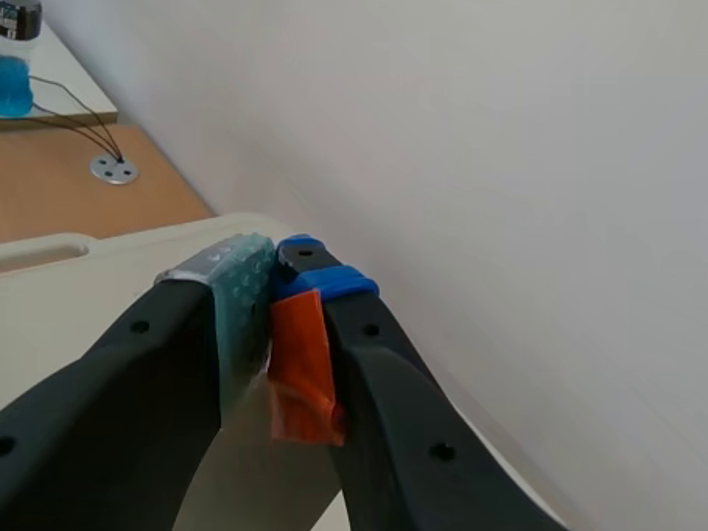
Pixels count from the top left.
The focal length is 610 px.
**Question:** how far away is point (634, 35) from the camera in this shot
Report lengths in centimeters. Number only.
**Answer:** 51

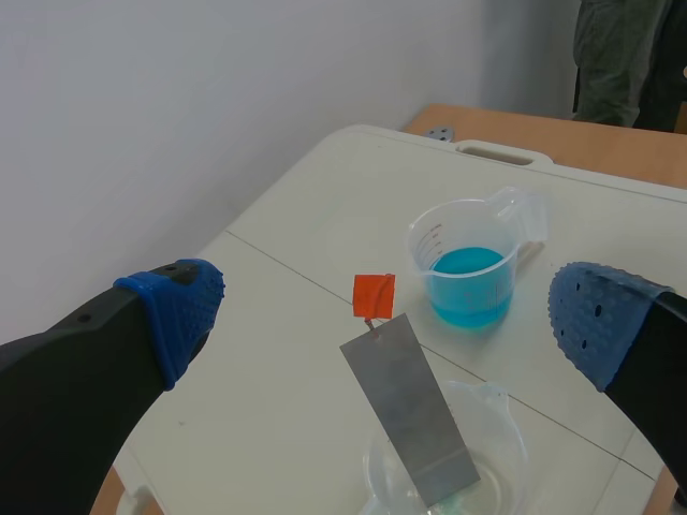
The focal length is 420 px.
**Question:** how far away is the plate @ (408, 403) from the camera in this shot
Report lengths in centimeters. Number only.
**Answer:** 27

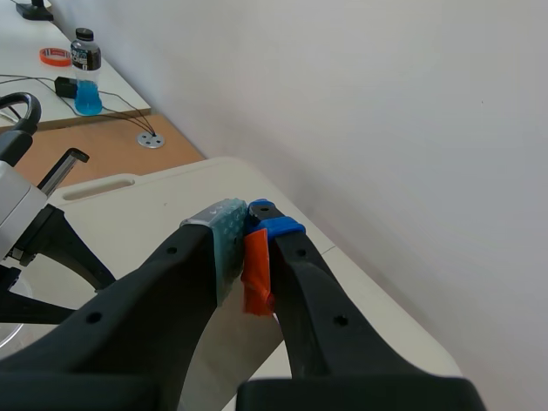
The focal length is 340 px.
**Question:** how far away is point (443, 168) from the camera in this shot
Report lengths in centimeters. Number only.
**Answer:** 54

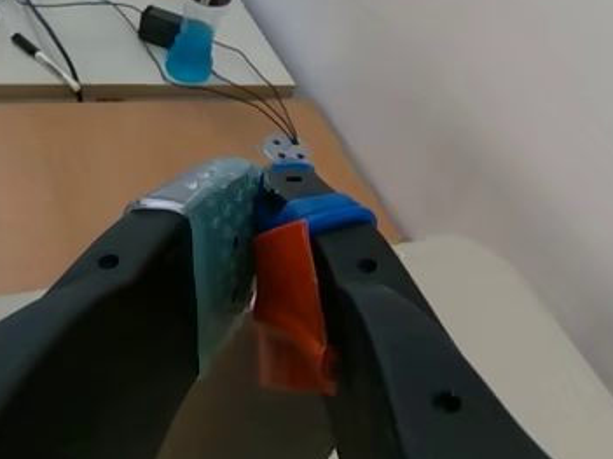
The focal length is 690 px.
**Question:** how far away is the orange handle @ (289, 311) from the camera in this shot
Report lengths in centimeters. Number only.
**Answer:** 11

